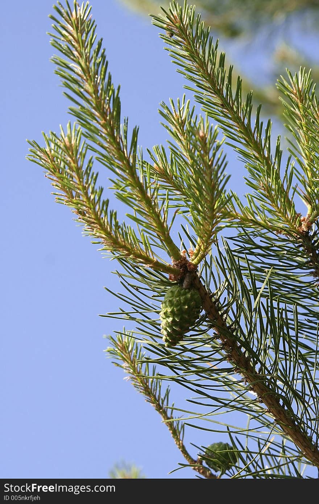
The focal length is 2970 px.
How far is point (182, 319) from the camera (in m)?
1.852
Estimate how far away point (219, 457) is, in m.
1.997
